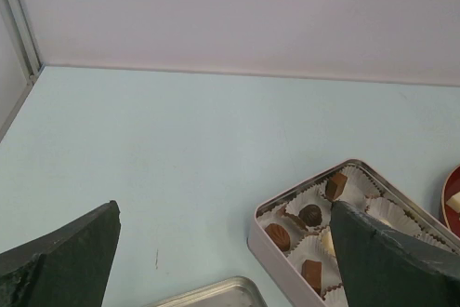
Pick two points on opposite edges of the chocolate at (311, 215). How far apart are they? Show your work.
Actual size ~ 2.8 cm
Edges: (303, 207), (320, 223)
Apparent size = sqrt((320 - 303)**2 + (223 - 207)**2) = 23 px
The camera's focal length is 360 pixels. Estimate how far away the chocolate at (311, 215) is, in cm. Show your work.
Distance = focal length * actual size / apparent size = 360 * 2.8 / 23 = 43.8 cm
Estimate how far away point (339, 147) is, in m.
0.57
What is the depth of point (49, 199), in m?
0.46
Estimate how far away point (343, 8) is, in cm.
61.9
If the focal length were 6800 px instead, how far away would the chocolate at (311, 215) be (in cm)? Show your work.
Distance = focal length * actual size / apparent size = 6800 * 2.8 / 23 = 827.8 cm
